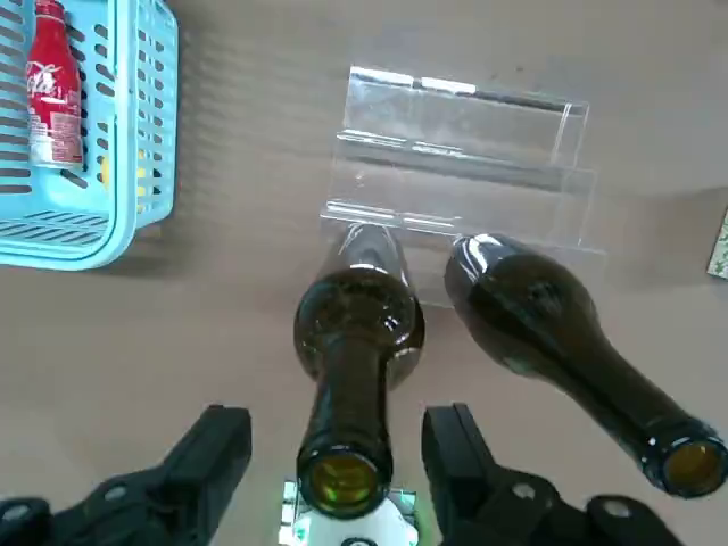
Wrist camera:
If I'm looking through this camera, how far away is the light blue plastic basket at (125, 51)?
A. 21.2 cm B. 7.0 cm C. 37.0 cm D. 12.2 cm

C

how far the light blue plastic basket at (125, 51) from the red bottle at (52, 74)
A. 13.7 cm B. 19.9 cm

B

